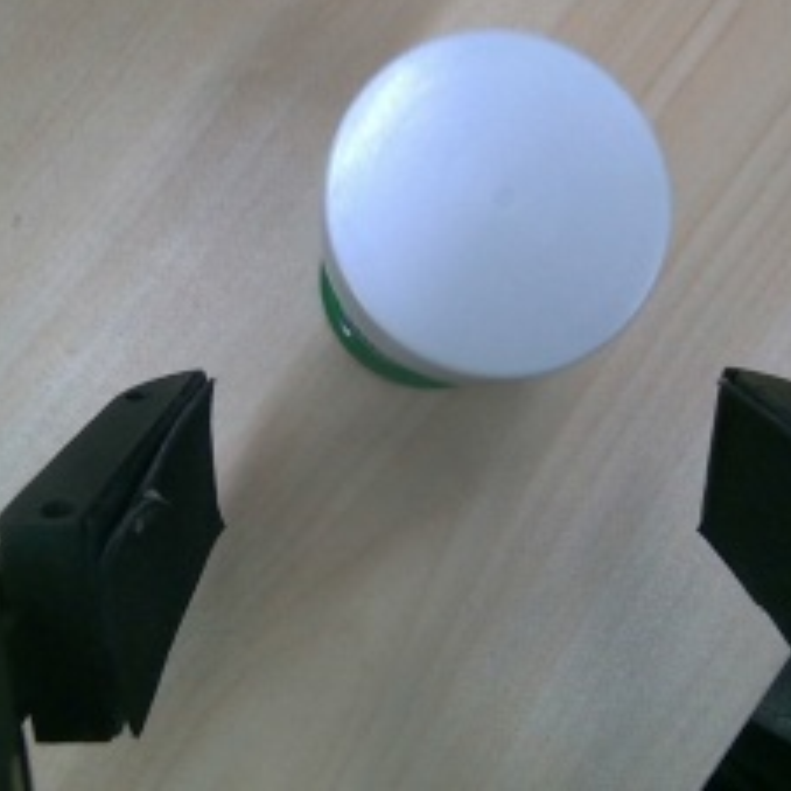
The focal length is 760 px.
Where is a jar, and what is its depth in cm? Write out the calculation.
Pixel: (495, 204)
Edges: (497, 29), (497, 379)
Size in pixels = 379 - 29 = 350 px
True size ≈ 4.0 cm
Depth = focal length · true size / size in pixels = 760 · 4.0 / 350 = 8.7 cm
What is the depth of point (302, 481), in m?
0.136
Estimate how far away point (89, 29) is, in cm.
13.4
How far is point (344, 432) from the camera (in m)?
0.138
